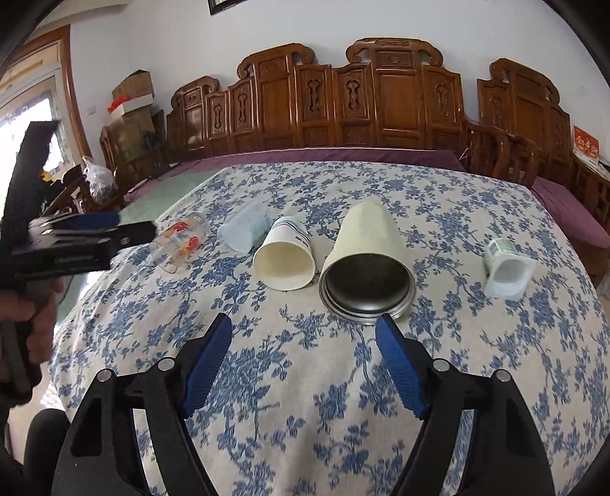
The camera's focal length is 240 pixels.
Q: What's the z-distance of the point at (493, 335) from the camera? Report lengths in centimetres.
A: about 18.4 cm
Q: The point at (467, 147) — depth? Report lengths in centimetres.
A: about 82.3 cm
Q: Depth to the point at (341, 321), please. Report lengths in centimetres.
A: about 24.2 cm
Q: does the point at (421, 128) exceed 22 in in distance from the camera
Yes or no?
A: yes
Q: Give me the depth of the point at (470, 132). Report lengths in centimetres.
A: about 74.3 cm
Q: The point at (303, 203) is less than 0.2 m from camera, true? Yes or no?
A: no
